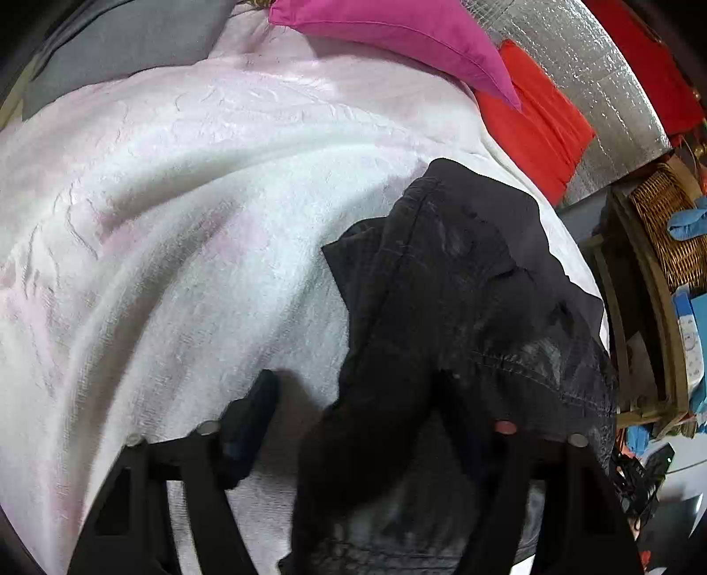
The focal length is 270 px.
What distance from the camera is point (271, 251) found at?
0.466ft

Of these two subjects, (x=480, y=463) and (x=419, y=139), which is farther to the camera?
(x=419, y=139)

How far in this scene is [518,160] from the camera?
1.670 feet

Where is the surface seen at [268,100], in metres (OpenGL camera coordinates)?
(-0.080, 0.194, -0.197)

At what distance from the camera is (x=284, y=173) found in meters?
0.17

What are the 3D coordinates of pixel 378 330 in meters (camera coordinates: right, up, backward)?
(0.010, -0.011, -0.110)

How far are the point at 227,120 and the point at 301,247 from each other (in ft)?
0.44

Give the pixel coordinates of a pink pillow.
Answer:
(397, 35)

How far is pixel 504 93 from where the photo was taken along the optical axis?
11.20 inches

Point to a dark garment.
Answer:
(464, 319)

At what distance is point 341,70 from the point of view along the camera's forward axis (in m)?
0.26

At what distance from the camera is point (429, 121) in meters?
0.31

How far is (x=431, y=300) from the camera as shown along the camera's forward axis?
0.12 meters

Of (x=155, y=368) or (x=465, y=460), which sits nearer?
(x=465, y=460)

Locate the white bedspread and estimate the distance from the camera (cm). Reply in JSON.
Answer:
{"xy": [185, 247], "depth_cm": 11.9}

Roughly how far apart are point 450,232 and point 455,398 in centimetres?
10.5

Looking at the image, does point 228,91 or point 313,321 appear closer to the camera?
point 313,321

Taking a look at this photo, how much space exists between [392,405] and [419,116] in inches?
14.65

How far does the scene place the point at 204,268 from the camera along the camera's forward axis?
122mm

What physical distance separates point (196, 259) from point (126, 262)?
0.04 meters
